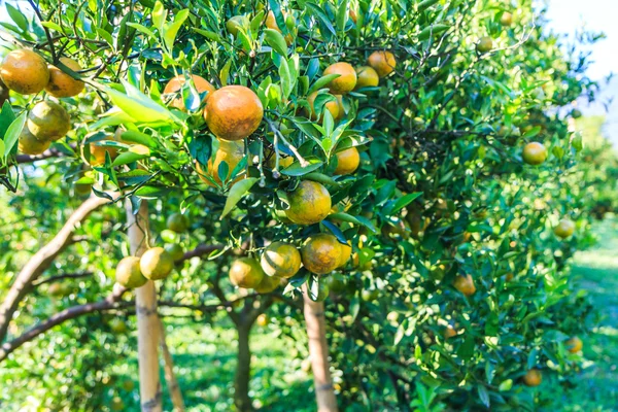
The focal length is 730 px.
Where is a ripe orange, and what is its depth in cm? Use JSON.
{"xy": [233, 112], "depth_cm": 83.4}
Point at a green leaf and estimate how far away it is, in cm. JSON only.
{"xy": [138, 105], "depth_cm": 76.7}
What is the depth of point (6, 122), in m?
0.972
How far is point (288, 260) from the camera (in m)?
1.000
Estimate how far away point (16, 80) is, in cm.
99.8
